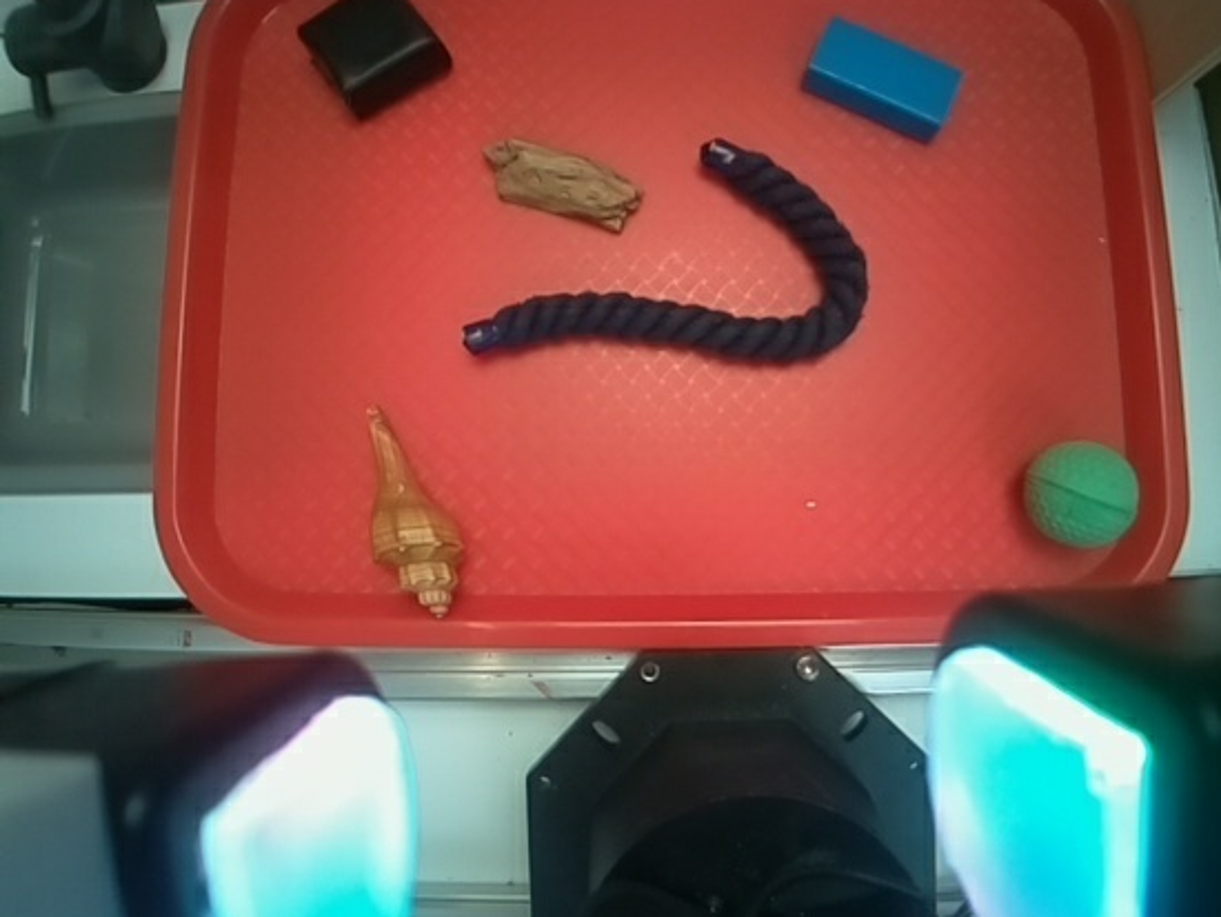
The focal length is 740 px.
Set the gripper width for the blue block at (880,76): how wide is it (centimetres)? 3.5 cm
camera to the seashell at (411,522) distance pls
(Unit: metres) 0.277 m
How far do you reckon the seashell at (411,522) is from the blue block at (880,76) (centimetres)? 26.4 cm
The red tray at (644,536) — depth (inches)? 11.6 in
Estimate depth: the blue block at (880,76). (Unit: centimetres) 30.2 cm
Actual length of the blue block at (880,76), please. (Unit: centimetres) 6.2 cm
